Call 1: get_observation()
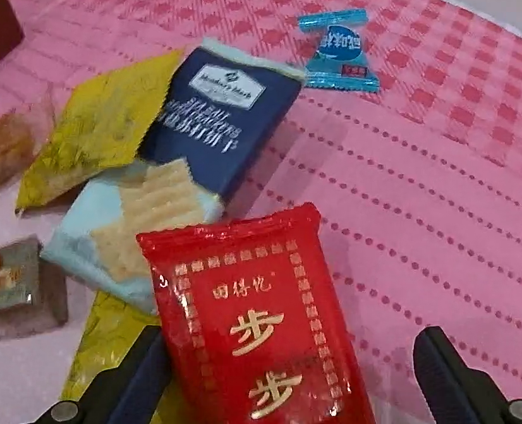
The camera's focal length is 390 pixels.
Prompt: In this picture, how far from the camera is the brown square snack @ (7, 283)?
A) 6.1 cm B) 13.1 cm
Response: B

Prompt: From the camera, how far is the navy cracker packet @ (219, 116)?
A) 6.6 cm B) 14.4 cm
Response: B

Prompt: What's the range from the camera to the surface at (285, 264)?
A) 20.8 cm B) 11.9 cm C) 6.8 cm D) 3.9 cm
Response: B

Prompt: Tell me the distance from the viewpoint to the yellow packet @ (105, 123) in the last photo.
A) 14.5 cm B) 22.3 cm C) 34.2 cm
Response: A

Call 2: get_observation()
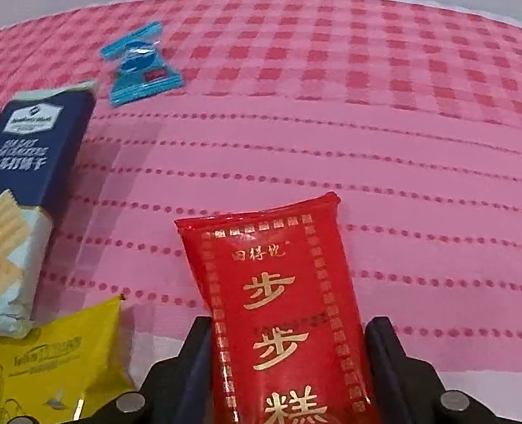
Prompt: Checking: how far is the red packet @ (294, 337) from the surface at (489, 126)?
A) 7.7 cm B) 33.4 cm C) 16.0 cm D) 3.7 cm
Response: C

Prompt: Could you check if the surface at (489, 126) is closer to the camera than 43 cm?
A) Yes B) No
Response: A

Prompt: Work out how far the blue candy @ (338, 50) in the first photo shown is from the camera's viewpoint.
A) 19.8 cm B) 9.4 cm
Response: A

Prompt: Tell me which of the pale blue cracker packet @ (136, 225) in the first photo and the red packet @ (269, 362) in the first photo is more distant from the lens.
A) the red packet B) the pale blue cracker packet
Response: B

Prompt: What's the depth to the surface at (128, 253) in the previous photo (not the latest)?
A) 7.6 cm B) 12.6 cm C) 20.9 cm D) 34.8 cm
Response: B

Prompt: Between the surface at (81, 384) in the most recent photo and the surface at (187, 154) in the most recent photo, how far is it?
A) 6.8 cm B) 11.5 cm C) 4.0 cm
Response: B

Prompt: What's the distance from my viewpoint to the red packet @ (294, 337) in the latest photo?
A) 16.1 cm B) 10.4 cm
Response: B

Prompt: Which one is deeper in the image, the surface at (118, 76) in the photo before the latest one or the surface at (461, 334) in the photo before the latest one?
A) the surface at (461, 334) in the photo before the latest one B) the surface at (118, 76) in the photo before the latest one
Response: B

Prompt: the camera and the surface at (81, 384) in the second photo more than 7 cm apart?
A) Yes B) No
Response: A

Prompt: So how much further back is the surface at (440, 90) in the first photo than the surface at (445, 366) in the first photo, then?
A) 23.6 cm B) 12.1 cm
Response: B

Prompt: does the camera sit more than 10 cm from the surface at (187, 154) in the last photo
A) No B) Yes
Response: B

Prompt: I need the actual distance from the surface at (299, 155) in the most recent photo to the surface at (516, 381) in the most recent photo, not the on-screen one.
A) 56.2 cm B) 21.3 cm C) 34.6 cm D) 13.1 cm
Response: D

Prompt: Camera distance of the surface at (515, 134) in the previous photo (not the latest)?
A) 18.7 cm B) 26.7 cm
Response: A

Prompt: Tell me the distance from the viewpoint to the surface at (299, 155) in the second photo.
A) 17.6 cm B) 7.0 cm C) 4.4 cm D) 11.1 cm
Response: A

